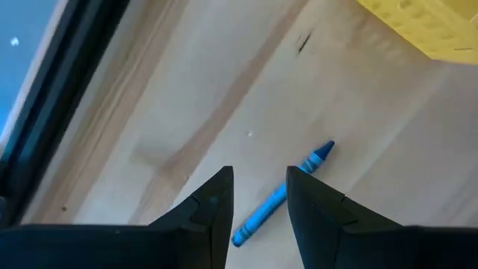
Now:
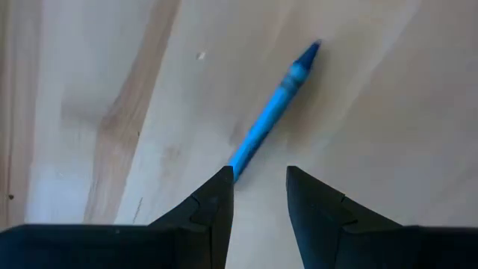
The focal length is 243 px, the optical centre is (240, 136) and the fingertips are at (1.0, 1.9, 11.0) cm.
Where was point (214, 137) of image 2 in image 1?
[245, 193]
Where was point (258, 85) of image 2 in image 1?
[285, 161]
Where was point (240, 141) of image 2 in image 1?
[264, 200]
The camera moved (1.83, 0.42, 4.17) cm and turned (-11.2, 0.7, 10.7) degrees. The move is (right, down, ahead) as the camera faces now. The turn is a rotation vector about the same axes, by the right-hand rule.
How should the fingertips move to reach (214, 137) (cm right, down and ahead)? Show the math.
In image 1: (245, 193)
Lens distortion: small
Corrected for the turn = (245, 193) rotated by (11.2, -0.7, -10.7) degrees = (248, 143)
Parallax in x = 248 - 214 = 34 px
Pixels from centre = 248 - 240 = 8 px
Depth = (focal length × move right - pixels from centre × move ahead) / parallax = (243 × 1.83 - 8 × 4.17) / 34 = (444.69 - 33.36) / 34 = 411.33 / 34 = 12.1 cm
Right of the camera = (x - centre x) × depth / focal length = (214 - 240) × 12.1 / 243 = -1.3 cm
Down from the camera = (y - centre y) × depth / focal length = (137 - 136) × 12.1 / 243 = 0.0 cm
Offset = (right, down, depth) - fingertips = (-1.3, 0.0, 12.1) - (1.0, 1.9, 11.0) = (-2.3, -1.9, 1.1) cm
Between the fingers? no
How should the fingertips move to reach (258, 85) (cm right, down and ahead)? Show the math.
In image 1: (285, 161)
Lens distortion: small
Corrected for the turn = (285, 161) rotated by (11.2, -0.7, -10.7) degrees = (281, 105)
Parallax in x = 281 - 258 = 23 px
Pixels from centre = 281 - 240 = 41 px
Depth = (focal length × move right - pixels from centre × move ahead) / parallax = (243 × 1.83 - 41 × 4.17) / 23 = (444.69 - 170.97) / 23 = 273.72 / 23 = 11.9 cm
Right of the camera = (x - centre x) × depth / focal length = (258 - 240) × 11.9 / 243 = 0.9 cm
Down from the camera = (y - centre y) × depth / focal length = (85 - 136) × 11.9 / 243 = -2.5 cm
Offset = (right, down, depth) - fingertips = (0.9, -2.5, 11.9) - (1.0, 1.9, 11.0) = (-0.1, -4.4, 0.9) cm
Between the fingers? no
